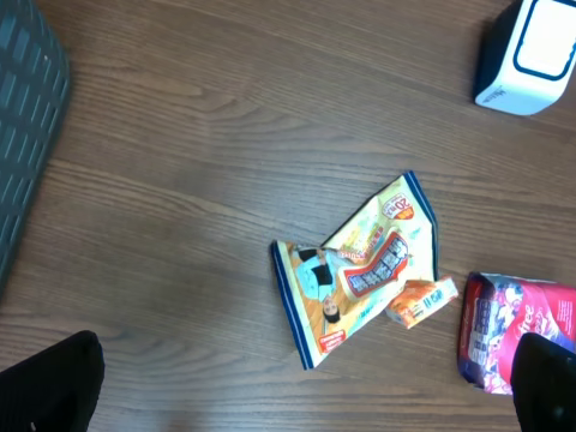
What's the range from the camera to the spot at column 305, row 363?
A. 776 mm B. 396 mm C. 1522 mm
B.

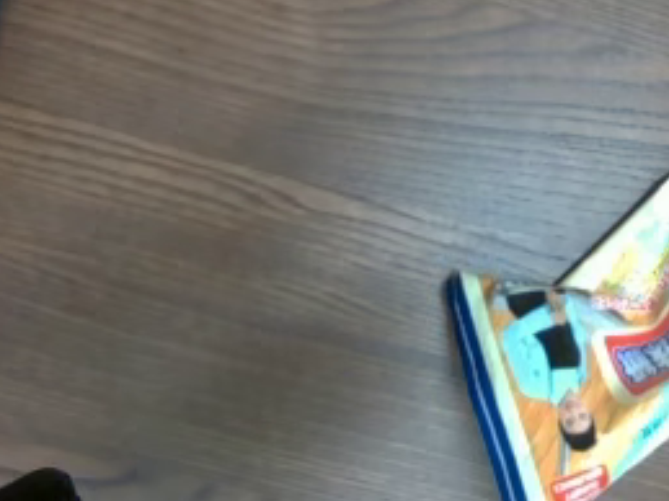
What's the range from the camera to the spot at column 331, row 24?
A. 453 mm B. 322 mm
A.

